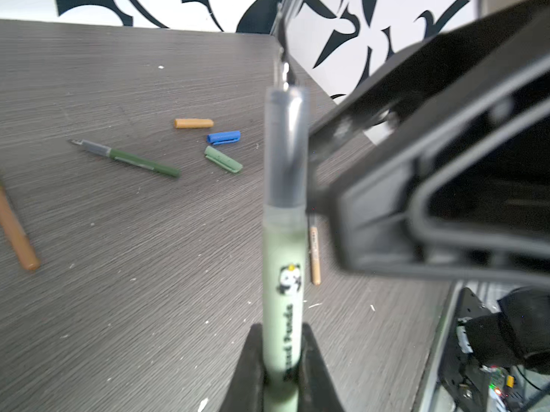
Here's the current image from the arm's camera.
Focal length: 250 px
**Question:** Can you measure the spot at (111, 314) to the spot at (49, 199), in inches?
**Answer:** 5.1

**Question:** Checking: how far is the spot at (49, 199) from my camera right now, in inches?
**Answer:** 10.1

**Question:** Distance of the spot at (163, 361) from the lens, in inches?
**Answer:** 9.1

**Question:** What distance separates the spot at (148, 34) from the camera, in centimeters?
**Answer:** 46.9

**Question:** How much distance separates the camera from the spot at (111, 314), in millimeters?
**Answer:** 232

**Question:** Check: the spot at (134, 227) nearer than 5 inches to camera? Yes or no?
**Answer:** no

